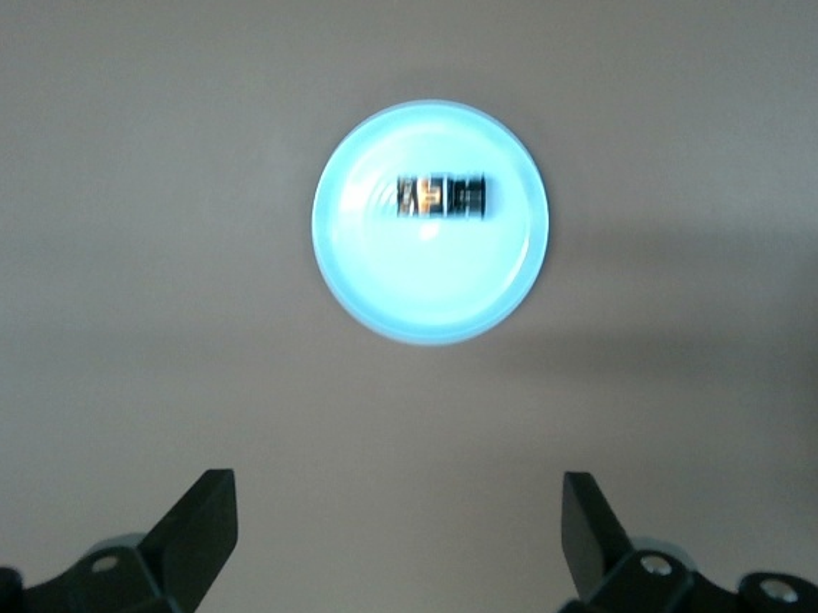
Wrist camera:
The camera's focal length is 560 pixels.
(1) I'm the arm. In my wrist camera, how far is the light blue plate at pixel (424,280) above or below where I'm pointing in inches? Just the number. Count up as positive.
Solution: 1.9
(2) How far past the fingertips, in the pointing direction, is the light blue plate in inches? Just the number.
Solution: 11.4
